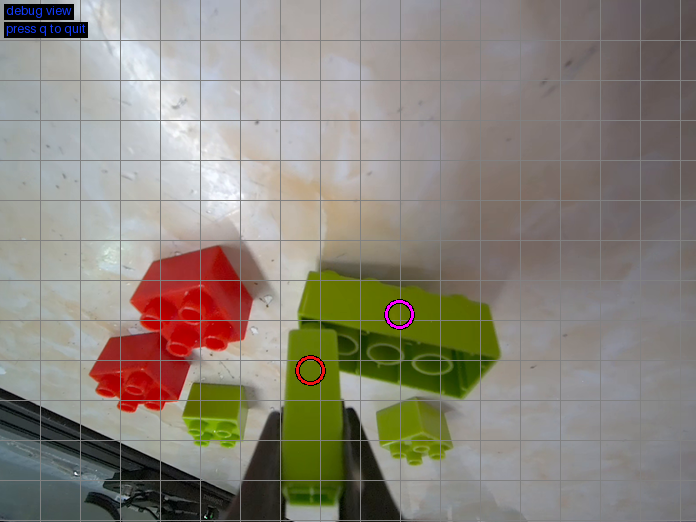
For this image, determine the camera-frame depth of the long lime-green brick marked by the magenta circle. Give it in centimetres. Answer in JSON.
{"estimate_cm": 10.2}
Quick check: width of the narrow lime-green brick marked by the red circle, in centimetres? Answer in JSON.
{"estimate_cm": 1.5}
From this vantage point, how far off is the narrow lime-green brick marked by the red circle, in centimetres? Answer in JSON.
{"estimate_cm": 8.6}
